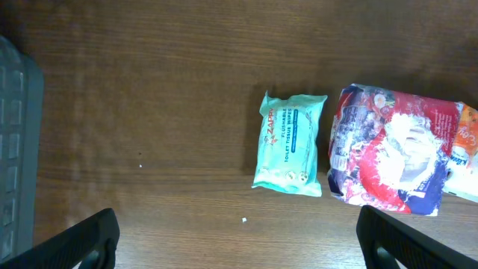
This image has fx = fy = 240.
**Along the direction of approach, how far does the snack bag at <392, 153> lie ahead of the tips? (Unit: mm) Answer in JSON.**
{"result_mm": 152}

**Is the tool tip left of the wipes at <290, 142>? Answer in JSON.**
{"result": true}

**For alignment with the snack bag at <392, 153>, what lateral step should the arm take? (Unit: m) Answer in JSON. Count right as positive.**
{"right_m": 0.163}

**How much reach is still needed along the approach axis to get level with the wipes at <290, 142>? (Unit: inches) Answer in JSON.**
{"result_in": 6.9}

